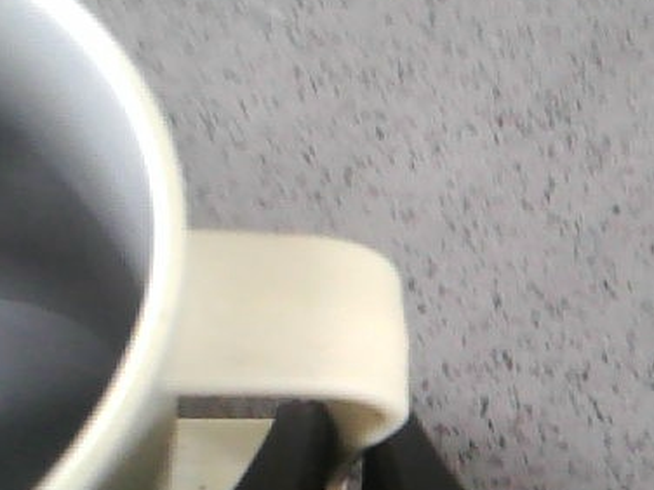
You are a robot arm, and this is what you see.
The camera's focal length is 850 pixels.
Tell me the distance from the viewpoint to the point at [275, 209].
Answer:
20.2 centimeters
Tell me the distance from the viewpoint to the point at [345, 14].
Answer:
23.7 centimeters
Tell me the distance from the viewpoint to the point at [597, 87].
Answer:
25.0 centimeters
Tell me the distance from the viewpoint to the point at [604, 6].
Answer:
26.8 centimeters
Tell me the distance from the viewpoint to the point at [162, 383].
Answer:
8.7 centimeters
